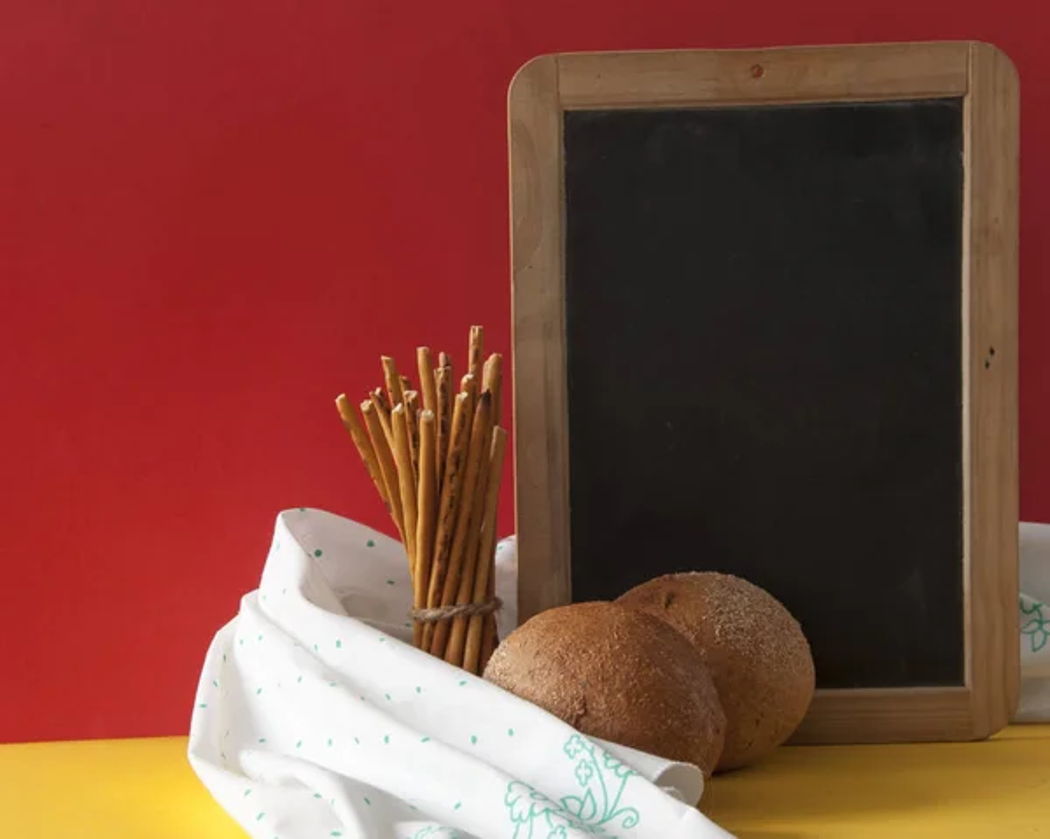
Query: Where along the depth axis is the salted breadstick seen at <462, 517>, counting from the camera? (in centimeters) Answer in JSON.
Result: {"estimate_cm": 85.4}
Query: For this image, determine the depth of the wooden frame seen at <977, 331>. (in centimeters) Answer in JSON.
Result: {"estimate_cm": 88.1}
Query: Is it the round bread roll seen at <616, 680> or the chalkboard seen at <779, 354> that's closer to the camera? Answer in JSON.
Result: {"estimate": "round bread roll"}
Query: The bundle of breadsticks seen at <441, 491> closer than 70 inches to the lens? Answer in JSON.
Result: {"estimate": true}
